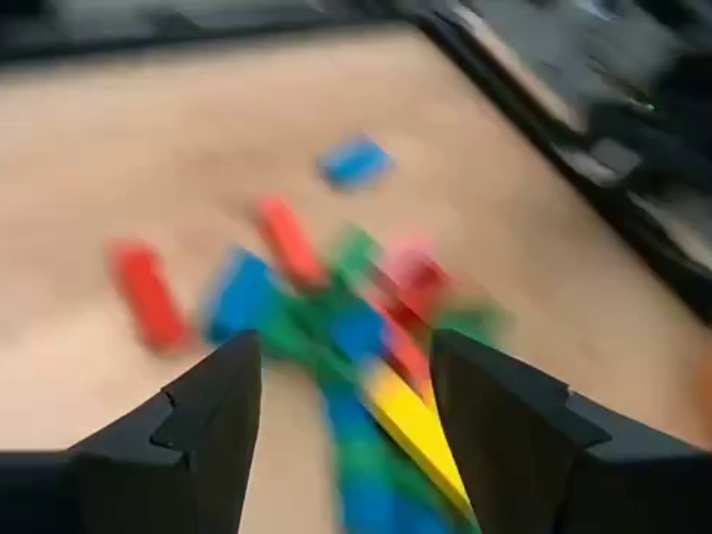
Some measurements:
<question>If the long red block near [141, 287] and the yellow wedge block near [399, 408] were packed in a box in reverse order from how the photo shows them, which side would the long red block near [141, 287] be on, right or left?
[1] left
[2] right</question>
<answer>[2]</answer>
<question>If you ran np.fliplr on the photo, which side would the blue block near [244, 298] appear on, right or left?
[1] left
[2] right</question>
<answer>[2]</answer>
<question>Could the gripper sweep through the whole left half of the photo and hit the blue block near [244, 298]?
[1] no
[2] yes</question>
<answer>[2]</answer>
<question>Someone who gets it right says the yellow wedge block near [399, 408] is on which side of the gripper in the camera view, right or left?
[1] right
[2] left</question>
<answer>[1]</answer>
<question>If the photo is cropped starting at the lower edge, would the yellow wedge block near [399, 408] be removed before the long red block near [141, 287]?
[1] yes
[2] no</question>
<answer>[1]</answer>
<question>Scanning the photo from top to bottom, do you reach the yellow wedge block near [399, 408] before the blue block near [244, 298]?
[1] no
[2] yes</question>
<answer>[1]</answer>
